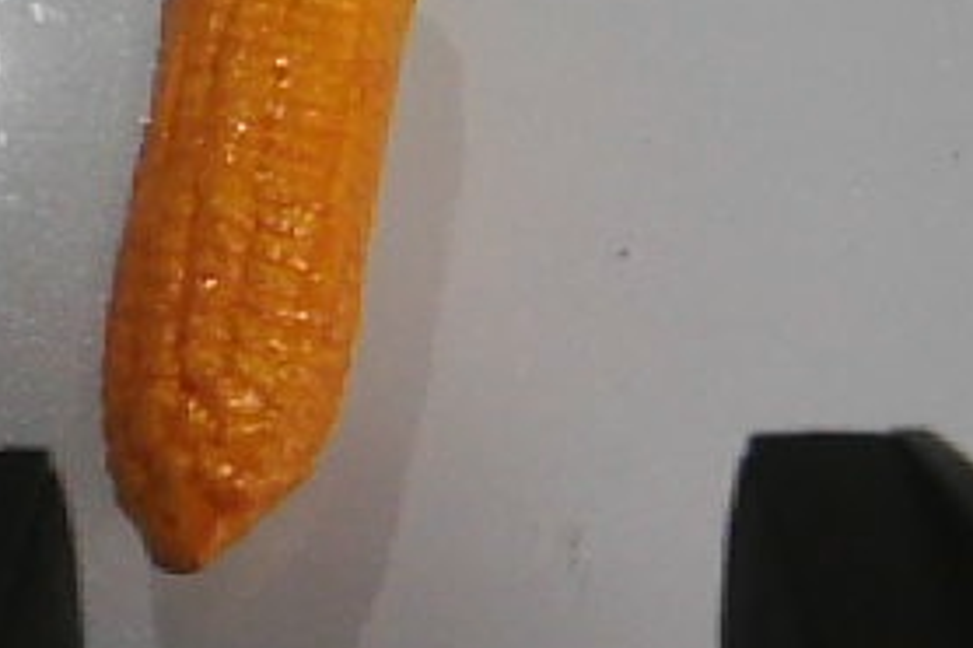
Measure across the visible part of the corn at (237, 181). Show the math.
Physical size ≈ 3.8 cm
Opposite edges: (138, 164), (372, 205)
Apparent size = √((372 − 138)² + (205 − 164)²) = 238 px
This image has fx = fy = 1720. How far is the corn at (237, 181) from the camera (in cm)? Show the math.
Distance = focal length × physical size / apparent size = 1720 × 3.8 / 238 = 27.5 cm
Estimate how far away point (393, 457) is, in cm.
28.5
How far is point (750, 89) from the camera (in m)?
0.325
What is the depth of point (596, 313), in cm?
30.0
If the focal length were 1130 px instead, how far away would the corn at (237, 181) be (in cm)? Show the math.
Distance = focal length × physical size / apparent size = 1130 × 3.8 / 238 = 18.0 cm
